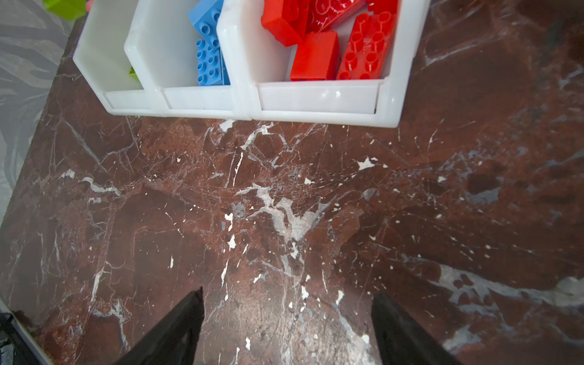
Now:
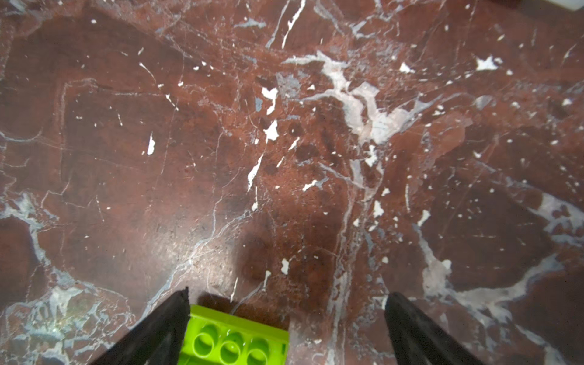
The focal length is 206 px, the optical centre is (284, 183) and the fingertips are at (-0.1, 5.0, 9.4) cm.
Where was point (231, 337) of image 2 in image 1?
out of view
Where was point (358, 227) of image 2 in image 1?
[292, 309]
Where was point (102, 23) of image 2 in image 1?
[149, 193]
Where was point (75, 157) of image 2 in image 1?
[138, 274]
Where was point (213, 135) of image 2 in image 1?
[201, 250]
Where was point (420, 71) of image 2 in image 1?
[318, 180]
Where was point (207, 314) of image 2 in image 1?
out of view
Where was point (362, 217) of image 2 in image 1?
[294, 300]
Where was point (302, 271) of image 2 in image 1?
[259, 347]
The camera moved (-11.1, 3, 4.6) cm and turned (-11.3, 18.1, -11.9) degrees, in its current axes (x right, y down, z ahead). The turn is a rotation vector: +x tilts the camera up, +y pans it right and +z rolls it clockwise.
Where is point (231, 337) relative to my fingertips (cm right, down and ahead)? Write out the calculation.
In image 1: out of view, so can't triangulate
Depth by eye ≈ 12.1 cm
Right of the camera ≈ -3.1 cm
Down from the camera ≈ 8.4 cm
Offset = (right, down, depth) - fingertips = (-3.1, 8.4, 12.1) - (-0.1, 5.0, 9.4) = (-3.0, 3.4, 2.7) cm
If I closed now, would that point be between the fingertips? no
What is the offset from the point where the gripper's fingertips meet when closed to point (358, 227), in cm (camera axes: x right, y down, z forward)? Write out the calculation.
In image 1: (292, 309)
Lens distortion: small
With the camera's turn undone = (292, 309) rotated by (11.3, -18.1, 11.9) degrees = (206, 256)
Disparity in x = 206 - 358 = -152 px
Pixels from centre = 206 - 284 = -78 px
Depth = (focal length · move right - pixels from centre · move ahead) / disparity = (206 · (-11.1) - (-78) · 4.6) / (-152) = (-2286.6 - (-358.8)) / (-152) = -1927.8 / (-152) = 12.7 cm
Right of the camera = (x - centre x) · depth / focal length = (358 - 284) · 12.7 / 206 = 4.6 cm
Down from the camera = (y - centre y) · depth / focal length = (227 - 183) · 12.7 / 206 = 2.7 cm
Offset = (right, down, depth) - fingertips = (4.6, 2.7, 12.7) - (-0.1, 5.0, 9.4) = (4.7, -2.3, 3.3) cm
If I closed now, would that point be between the fingertips? no
